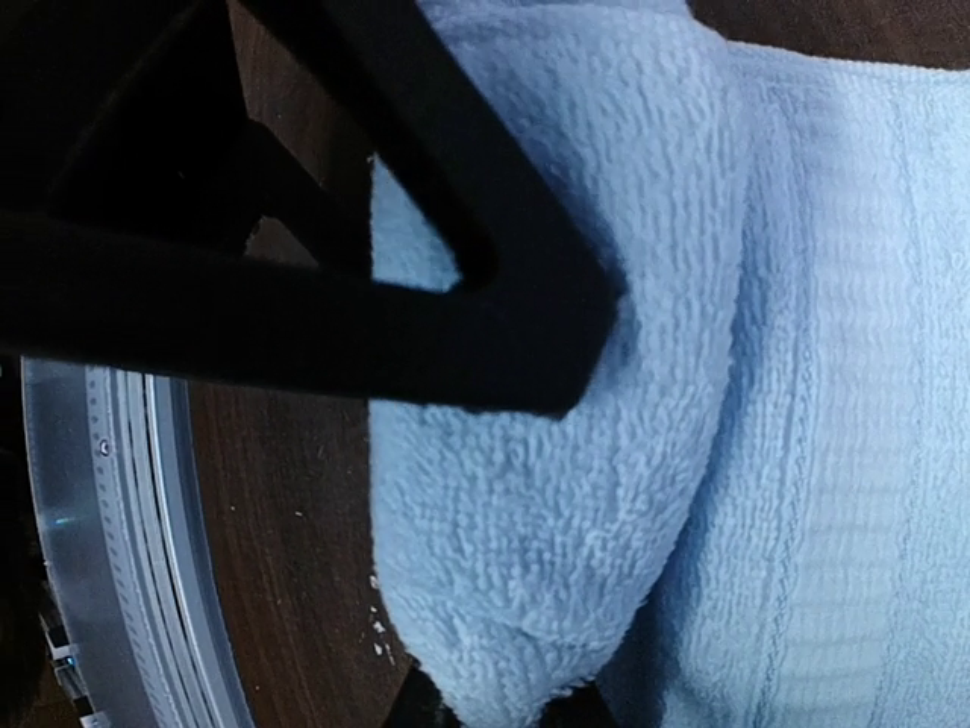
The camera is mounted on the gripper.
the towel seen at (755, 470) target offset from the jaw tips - 0.038 m to the right, then 0.044 m up, then 0.005 m back
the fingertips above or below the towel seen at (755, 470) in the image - below
